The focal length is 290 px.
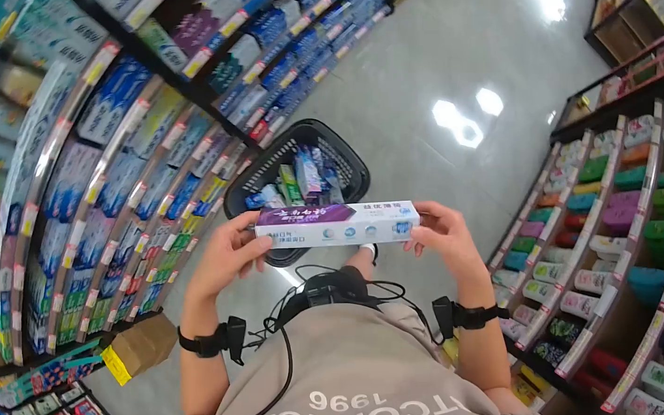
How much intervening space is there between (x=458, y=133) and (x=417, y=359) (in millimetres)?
3775

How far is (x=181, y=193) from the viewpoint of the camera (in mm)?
1087

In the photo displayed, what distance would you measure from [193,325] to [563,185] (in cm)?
156.7

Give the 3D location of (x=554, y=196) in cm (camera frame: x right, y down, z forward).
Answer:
(111.0, -5.1, 113.0)

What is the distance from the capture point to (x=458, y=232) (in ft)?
1.24

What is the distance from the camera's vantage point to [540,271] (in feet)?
3.07

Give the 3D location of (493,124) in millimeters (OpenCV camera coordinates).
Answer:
(960, -499, 1481)

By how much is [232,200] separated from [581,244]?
4.409 feet

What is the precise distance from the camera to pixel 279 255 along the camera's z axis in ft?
3.34

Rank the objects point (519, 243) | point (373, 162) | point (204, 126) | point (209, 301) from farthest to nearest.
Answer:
1. point (373, 162)
2. point (519, 243)
3. point (204, 126)
4. point (209, 301)

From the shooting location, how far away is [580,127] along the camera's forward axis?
1126 mm

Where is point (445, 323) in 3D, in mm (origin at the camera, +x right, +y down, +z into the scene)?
(180, 189, 413)

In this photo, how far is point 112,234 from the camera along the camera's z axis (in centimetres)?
78.2

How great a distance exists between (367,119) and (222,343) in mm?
1360

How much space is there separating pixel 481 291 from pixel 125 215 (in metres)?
1.00

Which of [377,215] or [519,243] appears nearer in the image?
[377,215]

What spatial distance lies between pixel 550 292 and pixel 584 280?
0.15 meters

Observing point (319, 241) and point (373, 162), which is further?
point (373, 162)

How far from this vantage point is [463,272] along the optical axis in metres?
0.37

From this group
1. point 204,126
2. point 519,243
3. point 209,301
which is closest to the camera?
point 209,301

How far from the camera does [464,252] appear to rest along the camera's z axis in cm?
36.9

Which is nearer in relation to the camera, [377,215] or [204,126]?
[377,215]

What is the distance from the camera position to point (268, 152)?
110.9cm
